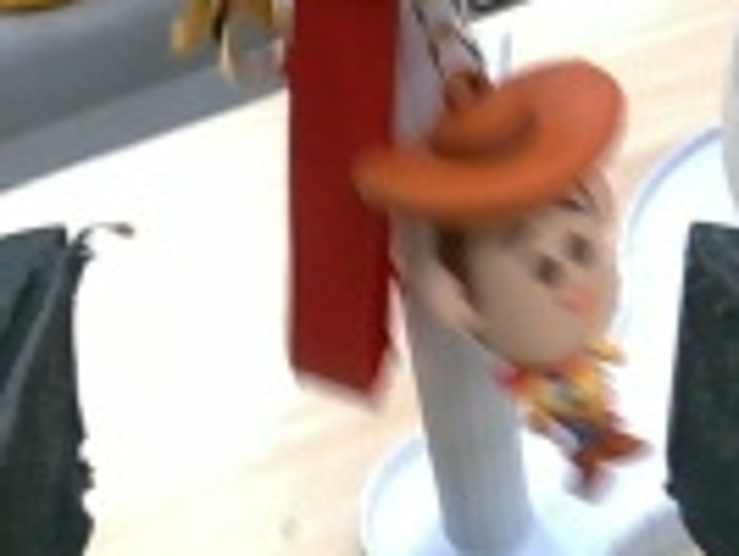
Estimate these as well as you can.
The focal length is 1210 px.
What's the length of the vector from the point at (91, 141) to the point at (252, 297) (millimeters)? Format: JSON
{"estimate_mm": 1475}
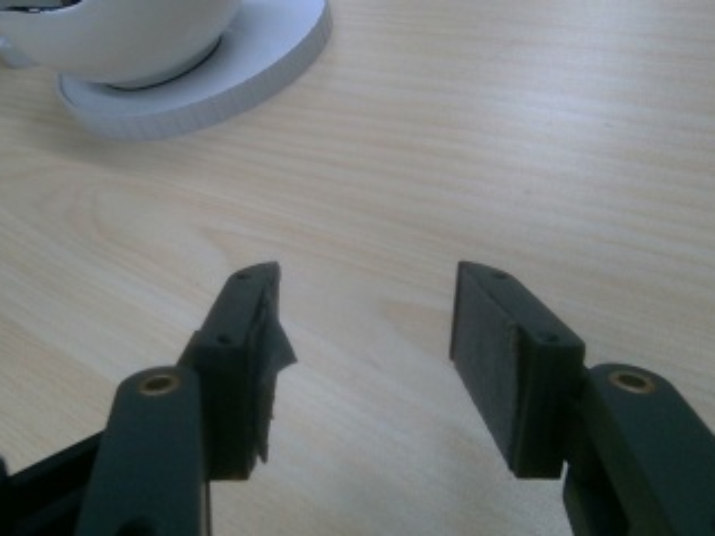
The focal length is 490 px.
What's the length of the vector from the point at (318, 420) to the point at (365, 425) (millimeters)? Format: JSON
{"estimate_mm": 14}
